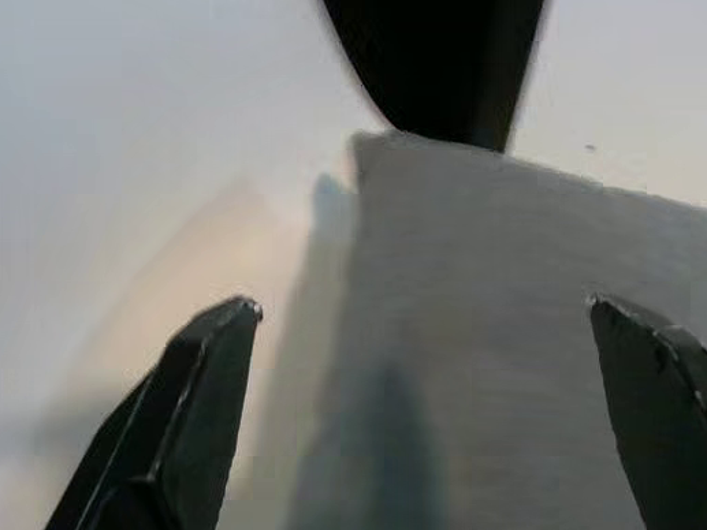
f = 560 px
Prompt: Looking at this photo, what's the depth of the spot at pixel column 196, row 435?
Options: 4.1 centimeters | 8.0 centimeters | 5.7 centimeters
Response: 8.0 centimeters

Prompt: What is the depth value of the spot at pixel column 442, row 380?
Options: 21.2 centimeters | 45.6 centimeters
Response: 21.2 centimeters

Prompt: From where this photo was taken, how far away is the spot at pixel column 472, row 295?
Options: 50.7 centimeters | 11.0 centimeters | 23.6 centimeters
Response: 23.6 centimeters

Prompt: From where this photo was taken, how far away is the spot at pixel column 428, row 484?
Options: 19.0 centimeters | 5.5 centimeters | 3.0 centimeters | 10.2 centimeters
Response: 19.0 centimeters

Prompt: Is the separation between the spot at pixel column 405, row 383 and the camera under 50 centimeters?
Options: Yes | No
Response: Yes

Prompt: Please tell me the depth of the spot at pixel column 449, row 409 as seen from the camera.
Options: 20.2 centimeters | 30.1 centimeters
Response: 20.2 centimeters

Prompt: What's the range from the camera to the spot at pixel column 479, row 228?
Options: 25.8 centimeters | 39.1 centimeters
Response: 25.8 centimeters

